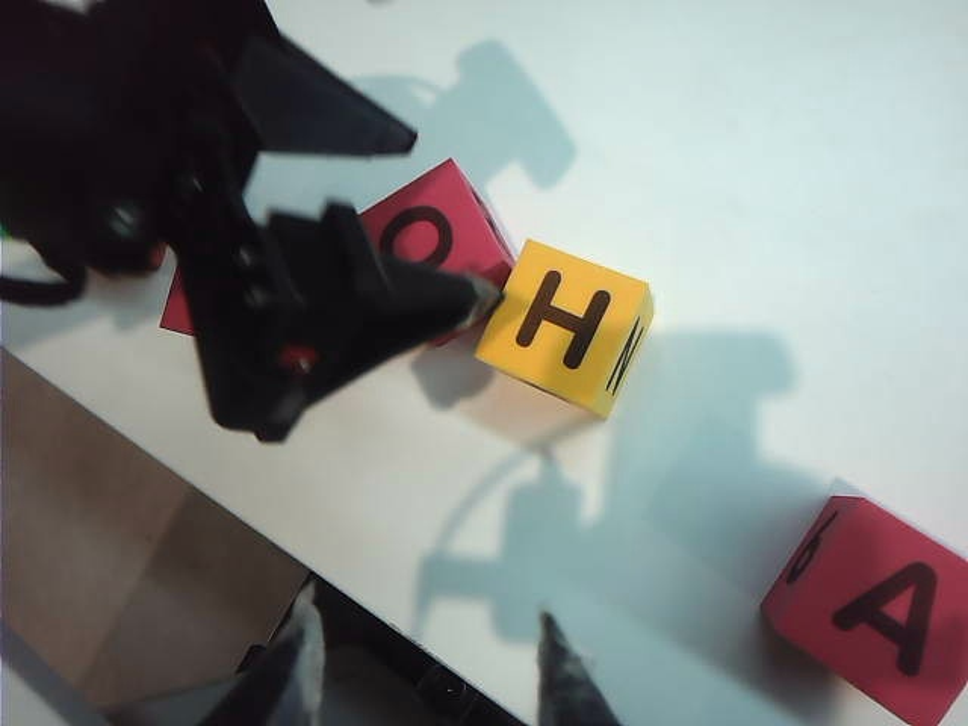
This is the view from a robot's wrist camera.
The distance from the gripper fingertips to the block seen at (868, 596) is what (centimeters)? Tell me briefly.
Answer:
That's about 17.6 cm.
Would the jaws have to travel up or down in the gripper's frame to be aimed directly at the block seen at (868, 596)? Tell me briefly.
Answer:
You'd move down.
